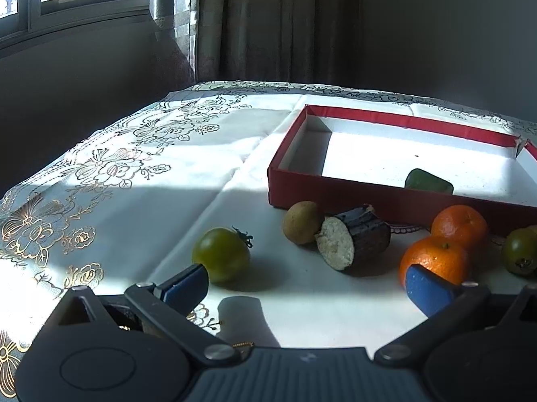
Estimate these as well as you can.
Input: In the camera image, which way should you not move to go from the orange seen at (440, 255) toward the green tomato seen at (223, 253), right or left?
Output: right
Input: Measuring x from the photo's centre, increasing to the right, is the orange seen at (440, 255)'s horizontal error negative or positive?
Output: positive
